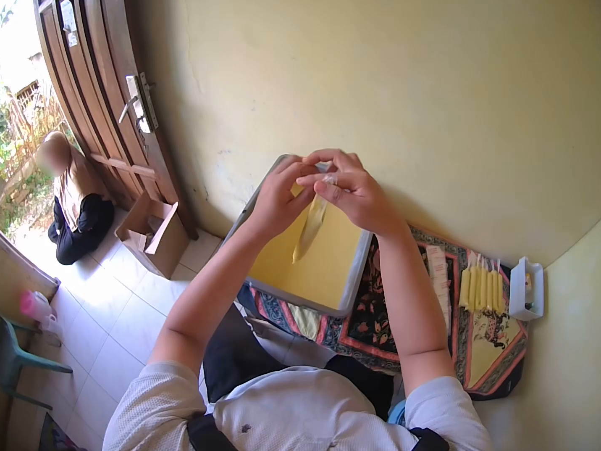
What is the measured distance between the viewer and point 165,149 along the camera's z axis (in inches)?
41.37

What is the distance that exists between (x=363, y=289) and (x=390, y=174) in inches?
12.76

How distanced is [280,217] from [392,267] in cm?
19.2

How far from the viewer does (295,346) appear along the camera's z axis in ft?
4.163

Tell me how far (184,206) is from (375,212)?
4.062 feet

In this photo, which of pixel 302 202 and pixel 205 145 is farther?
pixel 205 145

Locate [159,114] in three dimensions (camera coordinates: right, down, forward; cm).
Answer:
(-58.5, -45.6, 88.0)

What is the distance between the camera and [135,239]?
1047 millimetres

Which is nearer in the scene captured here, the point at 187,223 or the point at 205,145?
the point at 205,145

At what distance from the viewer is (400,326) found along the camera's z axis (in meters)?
0.401

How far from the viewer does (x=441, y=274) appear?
67.7cm

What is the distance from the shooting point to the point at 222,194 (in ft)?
3.712

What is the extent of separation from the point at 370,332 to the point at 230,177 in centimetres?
78.7

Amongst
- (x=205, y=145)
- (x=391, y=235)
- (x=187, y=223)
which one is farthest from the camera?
(x=187, y=223)

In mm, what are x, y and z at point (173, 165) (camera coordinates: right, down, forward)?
(-613, -287, 1118)

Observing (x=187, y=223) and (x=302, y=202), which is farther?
(x=187, y=223)

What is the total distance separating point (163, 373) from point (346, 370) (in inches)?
31.59

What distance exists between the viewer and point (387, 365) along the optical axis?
1.798 feet

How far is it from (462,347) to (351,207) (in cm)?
58.4

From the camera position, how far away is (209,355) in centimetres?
62.2

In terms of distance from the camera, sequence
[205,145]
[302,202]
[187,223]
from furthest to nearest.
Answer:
1. [187,223]
2. [205,145]
3. [302,202]

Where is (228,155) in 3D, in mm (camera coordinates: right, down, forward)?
(-272, -264, 924)

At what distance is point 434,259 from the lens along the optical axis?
0.701 meters
